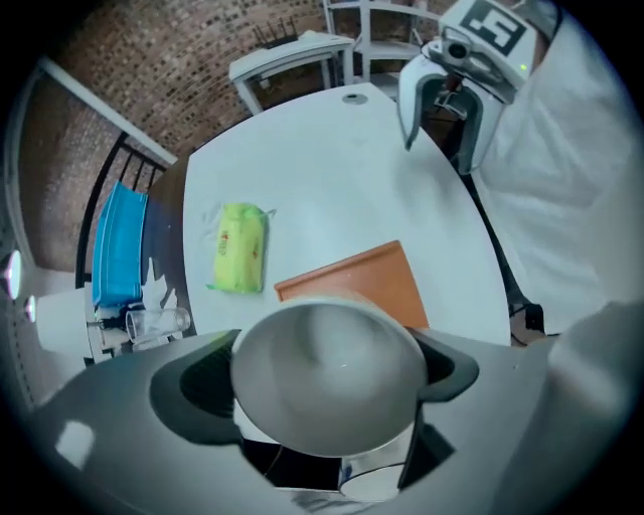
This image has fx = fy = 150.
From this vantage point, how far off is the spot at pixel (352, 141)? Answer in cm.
Approx. 25.9 cm
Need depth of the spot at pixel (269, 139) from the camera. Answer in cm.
Approx. 29.5 cm
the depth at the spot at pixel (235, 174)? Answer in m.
Approx. 0.290 m
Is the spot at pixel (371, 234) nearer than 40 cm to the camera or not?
Yes
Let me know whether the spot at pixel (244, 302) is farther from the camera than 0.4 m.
No
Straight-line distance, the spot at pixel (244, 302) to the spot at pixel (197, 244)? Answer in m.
Approx. 0.175 m
